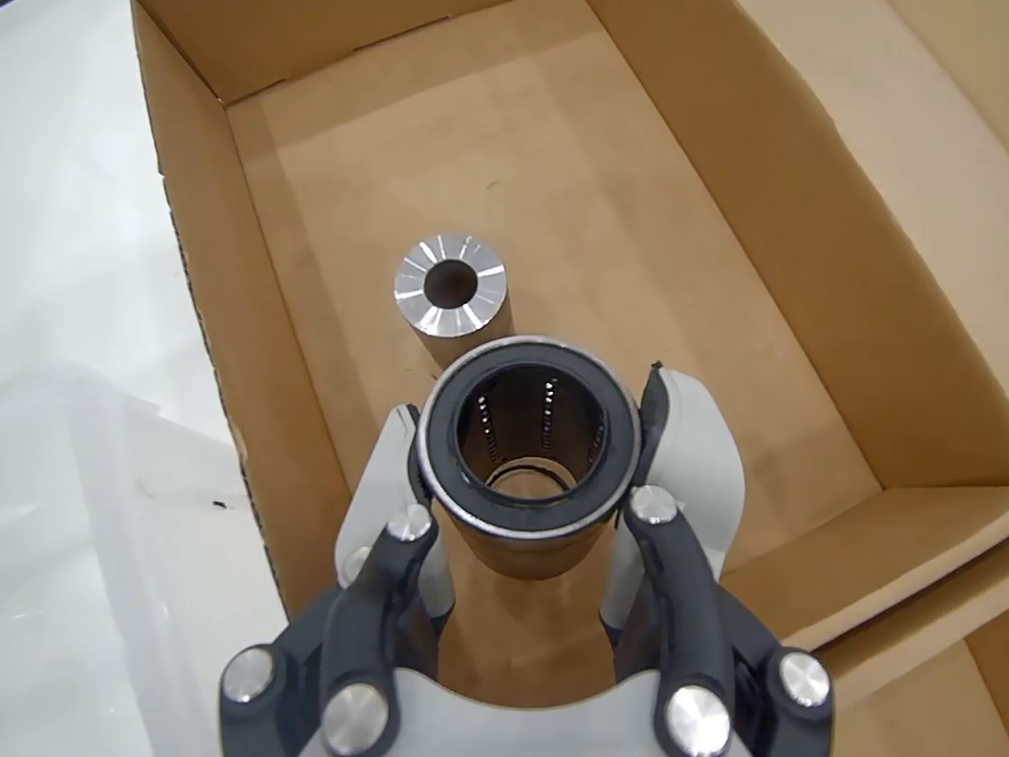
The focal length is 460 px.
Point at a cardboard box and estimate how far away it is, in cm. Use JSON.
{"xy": [542, 160], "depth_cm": 21.5}
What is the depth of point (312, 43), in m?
0.215
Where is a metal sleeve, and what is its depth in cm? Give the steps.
Pixel: (453, 297)
Edges: (406, 318), (505, 267)
Size in pixels = sqrt((505 - 406)^2 + (318 - 267)^2) = 111 px
True size ≈ 3.6 cm
Distance = focal length * true size / size in pixels = 460 * 3.6 / 111 = 14.9 cm
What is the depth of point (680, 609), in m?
0.071
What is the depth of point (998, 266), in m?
0.148
